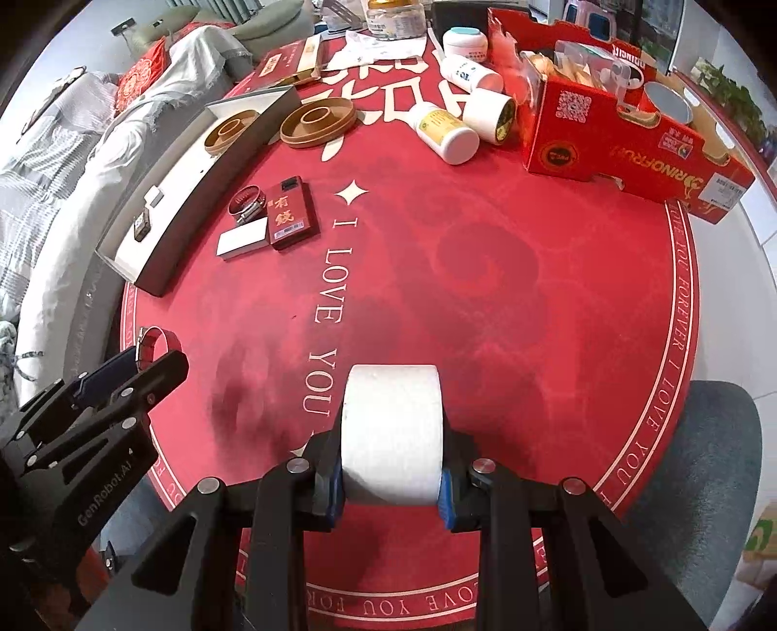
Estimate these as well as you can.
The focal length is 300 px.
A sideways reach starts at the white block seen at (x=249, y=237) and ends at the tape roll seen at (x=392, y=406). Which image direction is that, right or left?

right

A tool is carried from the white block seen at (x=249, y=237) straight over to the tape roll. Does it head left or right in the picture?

right

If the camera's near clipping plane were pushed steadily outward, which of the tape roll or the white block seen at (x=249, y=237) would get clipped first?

the tape roll

